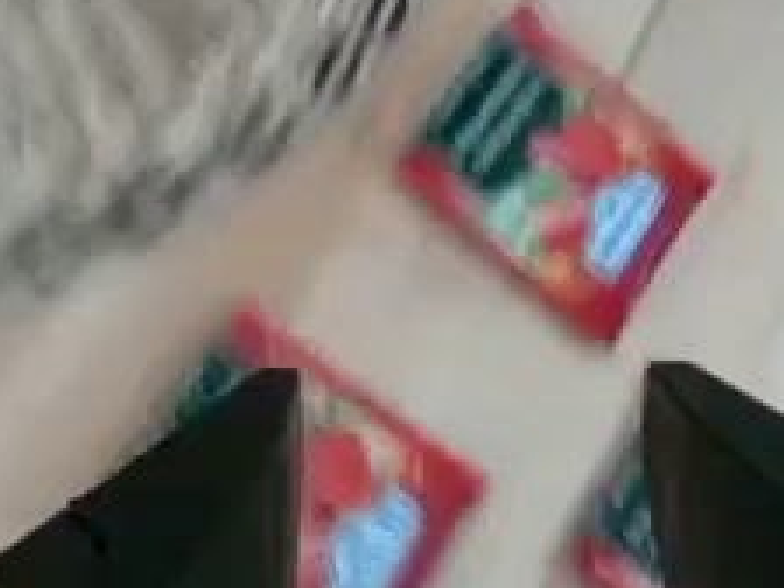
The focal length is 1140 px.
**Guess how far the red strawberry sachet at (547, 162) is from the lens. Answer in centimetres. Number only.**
30.3

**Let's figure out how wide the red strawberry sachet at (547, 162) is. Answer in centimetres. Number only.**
7.3

